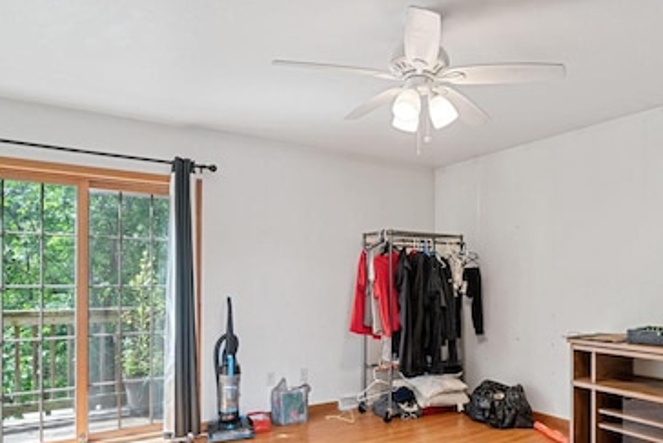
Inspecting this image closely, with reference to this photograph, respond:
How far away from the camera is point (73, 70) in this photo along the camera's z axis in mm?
3429

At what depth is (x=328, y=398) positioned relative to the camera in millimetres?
4805

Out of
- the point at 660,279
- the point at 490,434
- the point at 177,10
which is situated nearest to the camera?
the point at 177,10

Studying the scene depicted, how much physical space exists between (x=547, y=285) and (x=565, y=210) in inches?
25.5

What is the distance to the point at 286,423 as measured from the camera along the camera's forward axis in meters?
4.40

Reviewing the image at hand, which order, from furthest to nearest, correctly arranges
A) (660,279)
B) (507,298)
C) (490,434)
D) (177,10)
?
(507,298)
(490,434)
(660,279)
(177,10)

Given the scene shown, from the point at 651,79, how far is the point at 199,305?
363cm

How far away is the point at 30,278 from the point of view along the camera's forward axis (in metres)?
4.03

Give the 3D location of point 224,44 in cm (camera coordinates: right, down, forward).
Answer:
(-50, -88, 291)

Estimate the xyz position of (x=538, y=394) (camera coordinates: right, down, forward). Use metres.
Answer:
(1.78, 1.49, 4.13)

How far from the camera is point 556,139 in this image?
416 cm

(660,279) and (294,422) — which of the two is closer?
(660,279)

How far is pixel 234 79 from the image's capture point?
11.2ft

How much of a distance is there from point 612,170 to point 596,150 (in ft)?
0.74

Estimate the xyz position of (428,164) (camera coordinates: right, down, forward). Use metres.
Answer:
(1.04, -0.58, 5.42)

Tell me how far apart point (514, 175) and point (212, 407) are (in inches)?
128

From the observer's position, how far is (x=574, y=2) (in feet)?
7.20

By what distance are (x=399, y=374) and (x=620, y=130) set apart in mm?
2927

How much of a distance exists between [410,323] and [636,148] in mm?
2348

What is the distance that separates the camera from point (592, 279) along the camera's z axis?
12.3ft

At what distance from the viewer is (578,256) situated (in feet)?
12.7

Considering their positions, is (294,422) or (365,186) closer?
(294,422)

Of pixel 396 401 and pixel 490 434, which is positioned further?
pixel 396 401
